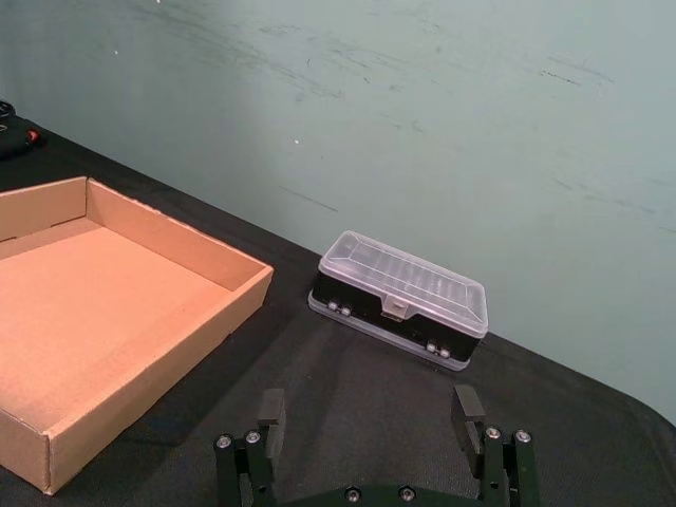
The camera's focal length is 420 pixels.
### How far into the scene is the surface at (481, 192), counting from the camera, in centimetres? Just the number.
65.4

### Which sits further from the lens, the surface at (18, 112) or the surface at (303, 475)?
surface at (18, 112)

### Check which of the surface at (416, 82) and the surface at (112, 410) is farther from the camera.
surface at (416, 82)

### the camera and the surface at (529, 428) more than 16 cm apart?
yes

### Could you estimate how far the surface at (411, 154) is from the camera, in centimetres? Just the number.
67.2

